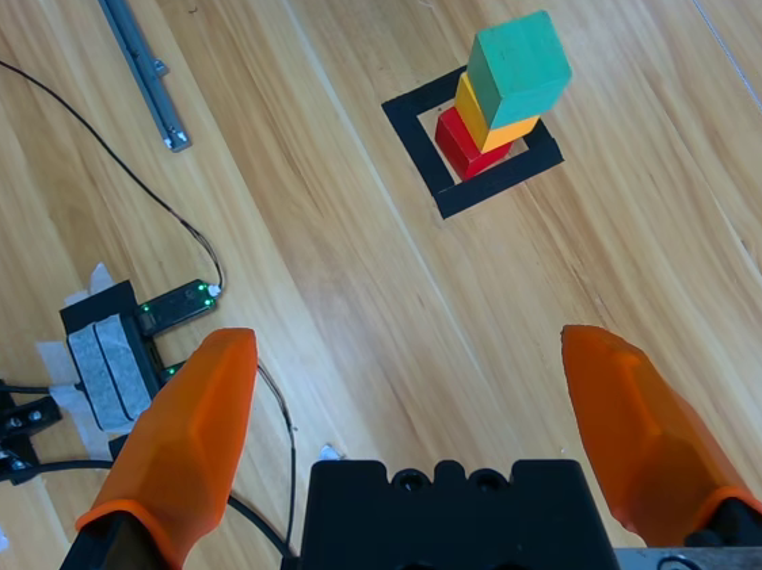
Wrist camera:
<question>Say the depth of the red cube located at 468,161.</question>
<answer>36.3 cm.</answer>
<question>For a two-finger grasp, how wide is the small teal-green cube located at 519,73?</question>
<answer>5.3 cm.</answer>
